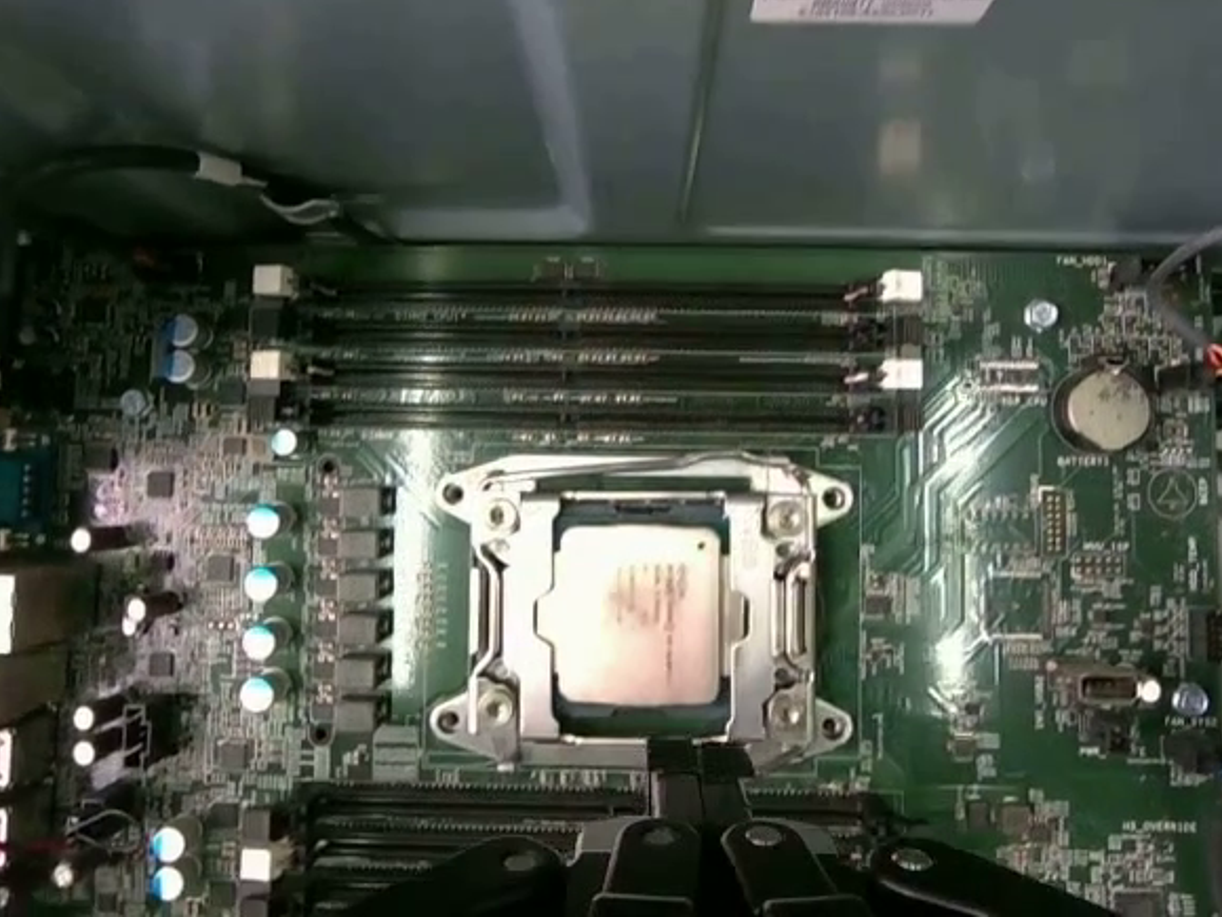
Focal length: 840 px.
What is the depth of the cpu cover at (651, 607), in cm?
20.2
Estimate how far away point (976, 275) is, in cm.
21.0
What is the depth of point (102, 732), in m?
0.199
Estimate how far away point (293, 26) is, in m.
0.119
